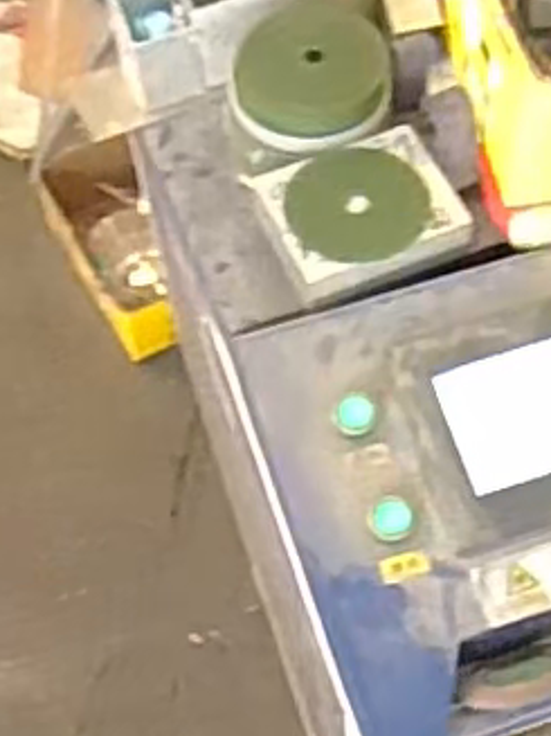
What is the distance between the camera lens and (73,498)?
154.1cm

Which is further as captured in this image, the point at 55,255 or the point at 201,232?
the point at 55,255

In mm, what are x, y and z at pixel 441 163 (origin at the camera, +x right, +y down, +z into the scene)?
(118, -144, 885)

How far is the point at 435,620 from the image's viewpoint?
2.511 feet

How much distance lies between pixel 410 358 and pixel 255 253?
15.8cm

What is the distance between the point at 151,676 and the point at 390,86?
78.1 cm

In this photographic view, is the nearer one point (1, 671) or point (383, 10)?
point (383, 10)

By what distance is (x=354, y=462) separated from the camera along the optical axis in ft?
2.616

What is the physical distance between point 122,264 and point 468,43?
2.626ft

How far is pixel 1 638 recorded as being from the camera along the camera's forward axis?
1461 millimetres

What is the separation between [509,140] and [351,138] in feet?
0.386

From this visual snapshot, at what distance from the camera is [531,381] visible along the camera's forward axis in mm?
816

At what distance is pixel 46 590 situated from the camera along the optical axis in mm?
1485

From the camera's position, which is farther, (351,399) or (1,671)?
(1,671)

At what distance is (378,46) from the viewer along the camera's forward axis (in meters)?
0.886

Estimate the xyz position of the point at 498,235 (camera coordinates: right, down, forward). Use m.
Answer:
(0.158, -0.094, 0.885)

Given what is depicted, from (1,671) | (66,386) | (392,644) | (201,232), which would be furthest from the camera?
(66,386)

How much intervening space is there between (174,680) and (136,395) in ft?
1.219

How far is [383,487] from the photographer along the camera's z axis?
796mm

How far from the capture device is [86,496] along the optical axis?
1.541 meters

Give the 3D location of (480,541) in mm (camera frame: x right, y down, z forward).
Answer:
(129, 109, 785)

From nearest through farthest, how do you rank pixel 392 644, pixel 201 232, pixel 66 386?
pixel 392 644 < pixel 201 232 < pixel 66 386

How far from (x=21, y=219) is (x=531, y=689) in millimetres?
1184
